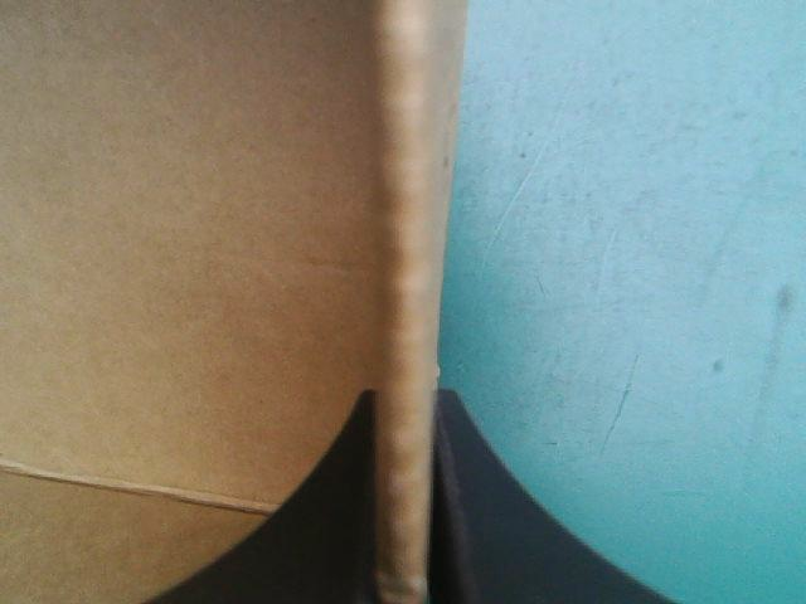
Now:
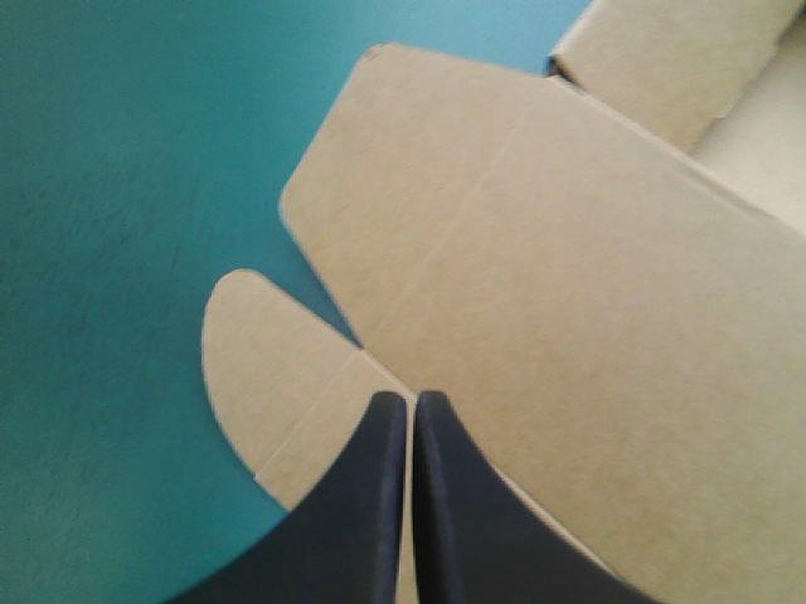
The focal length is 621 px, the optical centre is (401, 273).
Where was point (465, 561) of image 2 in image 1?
on the gripper
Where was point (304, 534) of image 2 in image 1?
on the gripper
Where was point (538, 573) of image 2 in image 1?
on the gripper
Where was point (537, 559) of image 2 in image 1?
on the gripper
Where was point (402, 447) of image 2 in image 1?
on the gripper
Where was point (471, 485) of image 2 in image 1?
on the gripper
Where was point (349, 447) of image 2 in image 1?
on the gripper
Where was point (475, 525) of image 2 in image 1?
on the gripper
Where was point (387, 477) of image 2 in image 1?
on the gripper
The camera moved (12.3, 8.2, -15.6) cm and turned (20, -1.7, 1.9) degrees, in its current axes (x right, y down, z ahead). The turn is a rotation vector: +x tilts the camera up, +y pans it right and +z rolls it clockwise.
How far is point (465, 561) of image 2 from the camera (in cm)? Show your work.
Same point in image 1: it moves with the camera, so can't triangulate
Depth by eye ~ 6.7 cm
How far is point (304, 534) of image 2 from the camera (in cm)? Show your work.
Same point in image 1: it moves with the camera, so can't triangulate
Depth by eye ~ 7.3 cm
